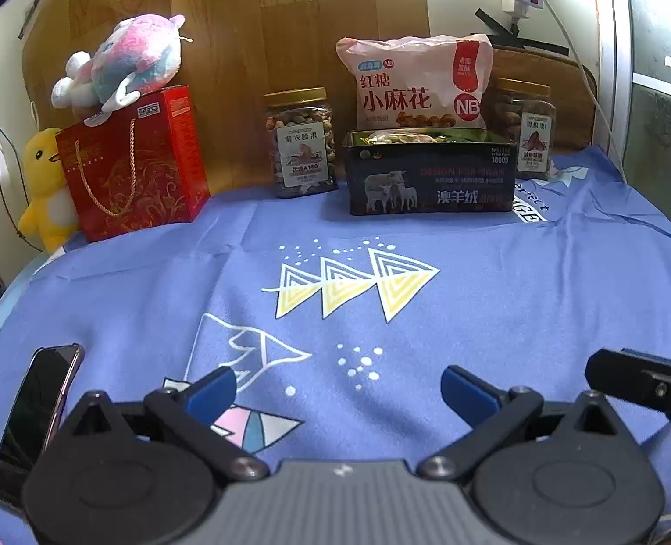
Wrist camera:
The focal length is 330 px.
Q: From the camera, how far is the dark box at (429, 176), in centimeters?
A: 35.0 cm
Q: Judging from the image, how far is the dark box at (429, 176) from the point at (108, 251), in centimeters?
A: 42.0 cm
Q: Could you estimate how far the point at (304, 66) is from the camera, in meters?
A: 0.445 m
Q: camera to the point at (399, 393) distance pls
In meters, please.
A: 0.182 m
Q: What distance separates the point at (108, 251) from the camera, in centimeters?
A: 36.5 cm
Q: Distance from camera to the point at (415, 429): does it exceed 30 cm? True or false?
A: False
